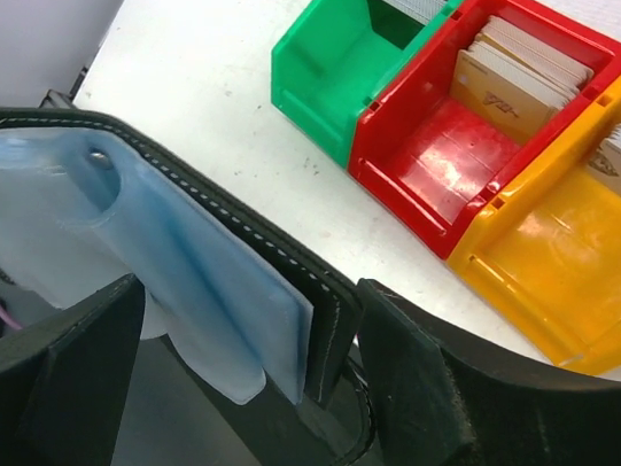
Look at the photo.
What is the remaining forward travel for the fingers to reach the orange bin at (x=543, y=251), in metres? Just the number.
0.130
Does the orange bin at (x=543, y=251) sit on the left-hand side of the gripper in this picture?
No
